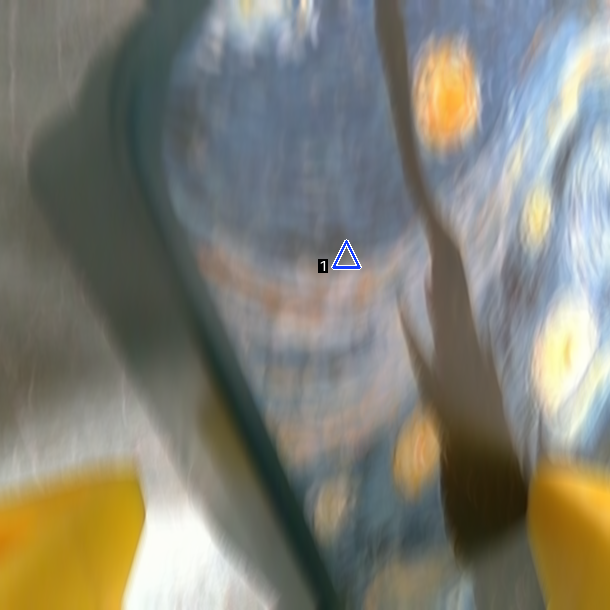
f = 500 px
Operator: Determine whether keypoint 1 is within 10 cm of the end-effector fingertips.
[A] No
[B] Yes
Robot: [B]
